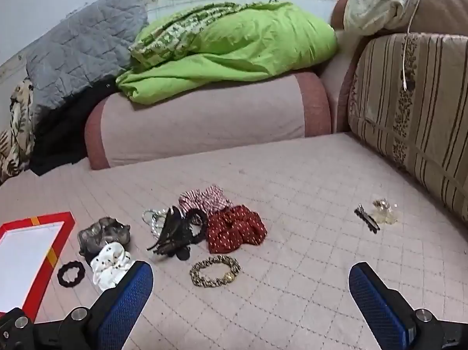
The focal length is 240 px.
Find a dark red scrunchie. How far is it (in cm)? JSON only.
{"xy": [234, 227], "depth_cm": 35.0}
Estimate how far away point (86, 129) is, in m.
0.643
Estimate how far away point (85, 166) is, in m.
0.678
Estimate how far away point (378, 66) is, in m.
0.496
